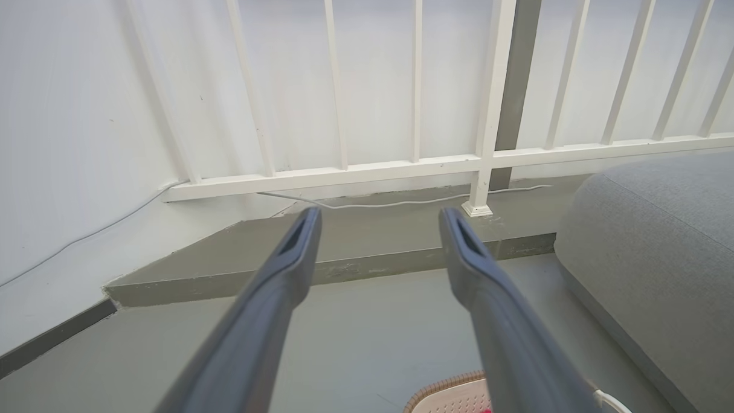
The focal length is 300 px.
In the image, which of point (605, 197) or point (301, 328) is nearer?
point (605, 197)

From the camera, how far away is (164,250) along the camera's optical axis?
0.772 meters

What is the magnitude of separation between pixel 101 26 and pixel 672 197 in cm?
104.6

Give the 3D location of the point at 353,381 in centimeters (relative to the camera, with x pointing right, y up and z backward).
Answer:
(-2.5, -33.3, -55.7)

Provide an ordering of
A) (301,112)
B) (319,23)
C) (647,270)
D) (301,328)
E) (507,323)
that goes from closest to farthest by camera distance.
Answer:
(507,323)
(647,270)
(301,328)
(319,23)
(301,112)

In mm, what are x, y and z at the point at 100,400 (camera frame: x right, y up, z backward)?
(-510, -373, -537)

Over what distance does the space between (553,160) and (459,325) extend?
1.768 ft

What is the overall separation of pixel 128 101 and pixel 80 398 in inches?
23.64

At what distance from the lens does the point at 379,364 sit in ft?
1.916

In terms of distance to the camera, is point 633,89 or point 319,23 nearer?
point 319,23

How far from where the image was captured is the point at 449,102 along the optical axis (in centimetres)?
95.9

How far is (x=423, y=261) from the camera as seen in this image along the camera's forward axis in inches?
30.45

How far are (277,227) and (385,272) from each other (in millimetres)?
349

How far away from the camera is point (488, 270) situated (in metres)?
0.075

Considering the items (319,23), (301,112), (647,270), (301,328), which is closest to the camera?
(647,270)

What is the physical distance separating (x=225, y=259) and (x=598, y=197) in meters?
0.853

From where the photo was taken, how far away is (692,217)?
406mm

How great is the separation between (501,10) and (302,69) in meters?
0.538

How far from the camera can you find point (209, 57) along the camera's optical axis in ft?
2.284

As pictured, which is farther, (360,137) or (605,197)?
(360,137)

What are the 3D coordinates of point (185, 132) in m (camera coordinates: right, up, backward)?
(-0.440, 0.180, -0.704)

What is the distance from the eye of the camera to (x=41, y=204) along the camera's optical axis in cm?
53.9

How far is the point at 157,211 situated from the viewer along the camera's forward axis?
72.3 cm
